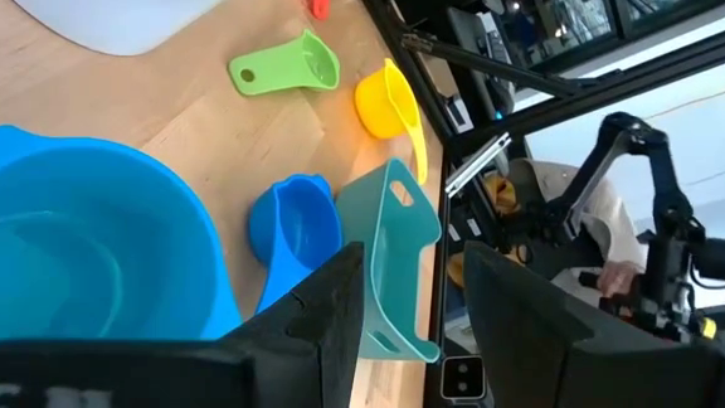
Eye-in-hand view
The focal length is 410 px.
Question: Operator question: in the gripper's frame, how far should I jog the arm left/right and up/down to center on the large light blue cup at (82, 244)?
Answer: Left by 0.131 m, then down by 0.025 m

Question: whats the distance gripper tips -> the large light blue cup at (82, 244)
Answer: About 0.143 m

